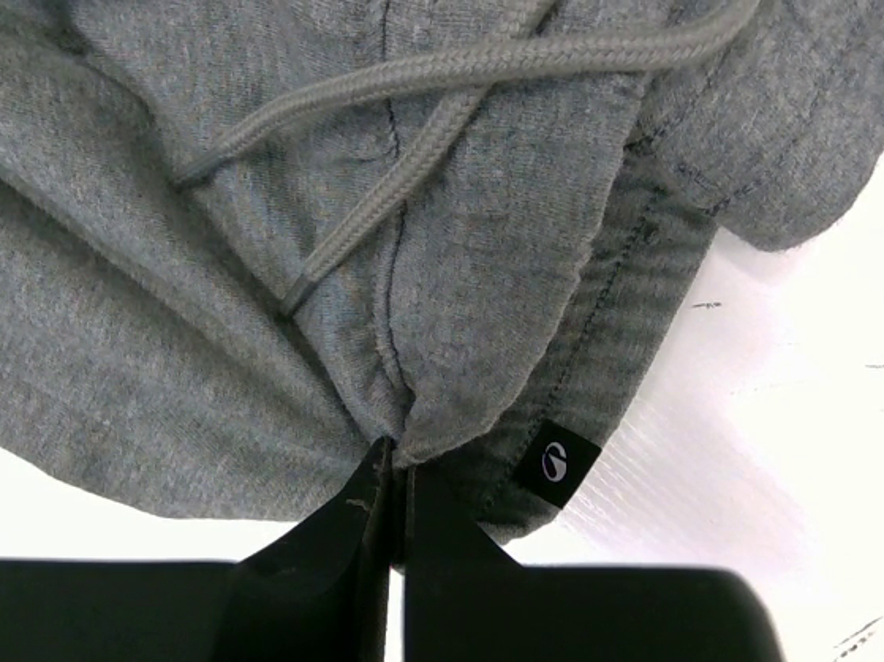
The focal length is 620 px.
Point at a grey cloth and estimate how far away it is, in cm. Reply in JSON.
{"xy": [95, 327], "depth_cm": 14.3}
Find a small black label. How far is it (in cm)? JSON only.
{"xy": [557, 462], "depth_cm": 14.9}
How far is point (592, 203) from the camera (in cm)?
12.0
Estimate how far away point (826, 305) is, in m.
0.156
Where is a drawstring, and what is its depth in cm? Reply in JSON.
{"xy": [500, 59], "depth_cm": 11.1}
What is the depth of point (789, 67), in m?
0.113
